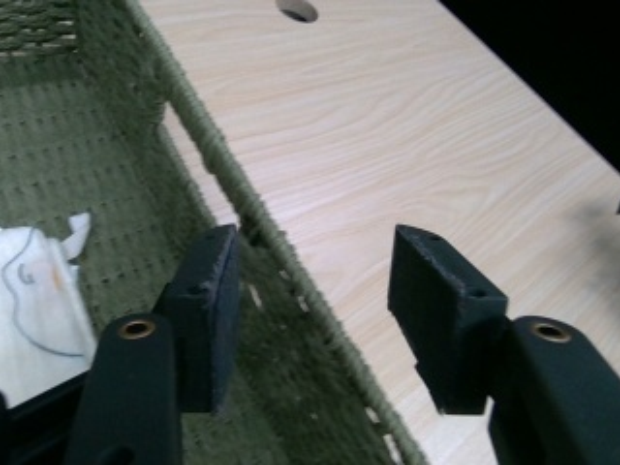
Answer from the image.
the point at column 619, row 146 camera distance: 0.633 m.
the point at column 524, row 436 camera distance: 0.065 m.
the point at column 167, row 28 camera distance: 0.368 m.
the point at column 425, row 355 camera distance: 0.087 m.
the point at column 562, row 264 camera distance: 0.395 m.
